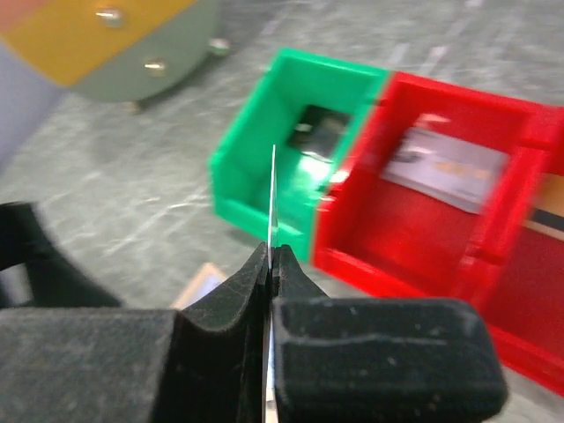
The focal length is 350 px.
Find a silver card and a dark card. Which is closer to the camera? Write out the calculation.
Silver card: at (449, 167), depth ≈ 31.7 cm
Dark card: at (319, 132), depth ≈ 38.8 cm
Comparison: 31.7 < 38.8
Closer to the camera: silver card
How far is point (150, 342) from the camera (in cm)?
3.1
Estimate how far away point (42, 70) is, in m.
0.40
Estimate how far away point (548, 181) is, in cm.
29.4
